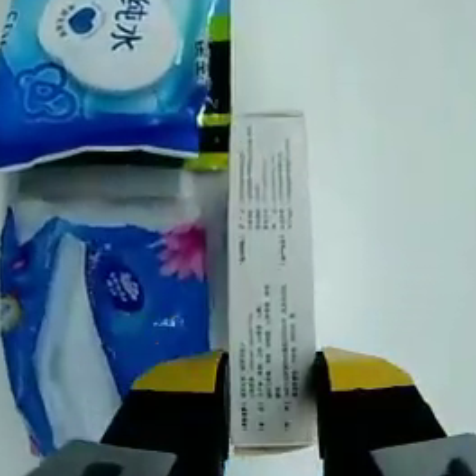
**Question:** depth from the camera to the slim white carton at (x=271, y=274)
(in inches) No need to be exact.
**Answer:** 5 inches

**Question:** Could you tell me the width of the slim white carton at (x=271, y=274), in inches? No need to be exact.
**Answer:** 1 inch

